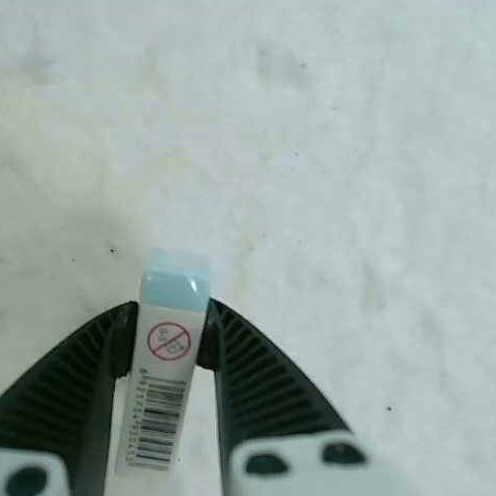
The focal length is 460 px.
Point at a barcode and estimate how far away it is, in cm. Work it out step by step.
Pixel: (165, 395)
Edges: (140, 421), (177, 426)
Size in the image = √((177 - 140)² + (426 - 421)²) = 37 px
Actual size ≈ 1.0 cm
Distance from the camera = focal length × actual size / size in the image = 460 × 1.0 / 37 = 12.4 cm
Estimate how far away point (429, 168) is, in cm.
18.0
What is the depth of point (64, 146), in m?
0.179
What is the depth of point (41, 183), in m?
0.178
